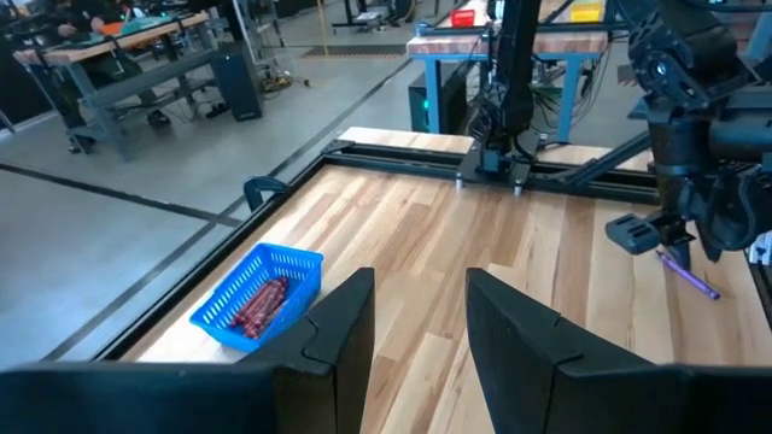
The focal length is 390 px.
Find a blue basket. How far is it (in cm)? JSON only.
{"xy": [272, 261], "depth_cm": 57.9}
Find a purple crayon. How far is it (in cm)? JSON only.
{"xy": [695, 281], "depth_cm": 48.5}
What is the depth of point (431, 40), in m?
1.700
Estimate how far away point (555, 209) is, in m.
0.646
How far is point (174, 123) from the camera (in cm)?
376.5
